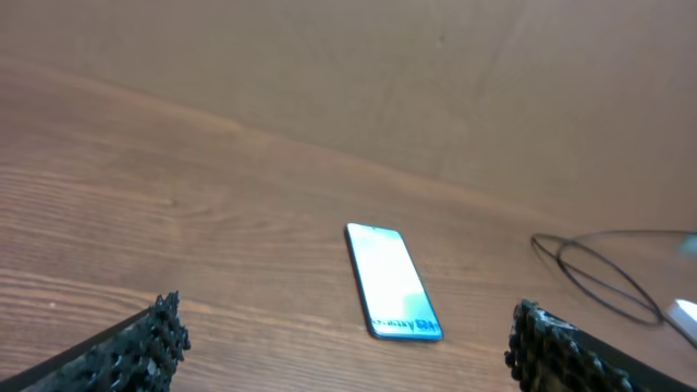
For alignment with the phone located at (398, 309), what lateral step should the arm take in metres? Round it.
It comes to 0.05 meters to the right.
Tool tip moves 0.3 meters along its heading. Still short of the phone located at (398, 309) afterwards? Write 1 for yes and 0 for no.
0
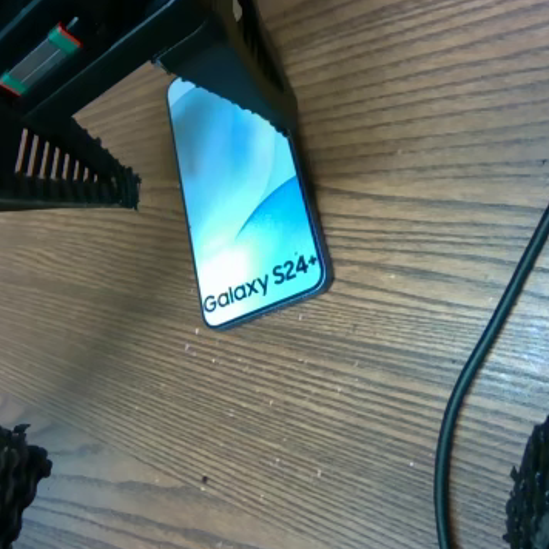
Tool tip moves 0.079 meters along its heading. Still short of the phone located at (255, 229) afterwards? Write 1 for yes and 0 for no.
1
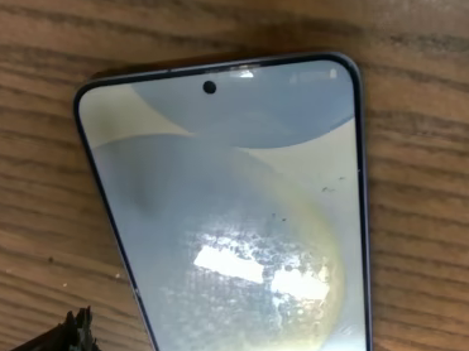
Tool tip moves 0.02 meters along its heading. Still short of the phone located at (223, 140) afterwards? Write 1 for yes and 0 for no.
1
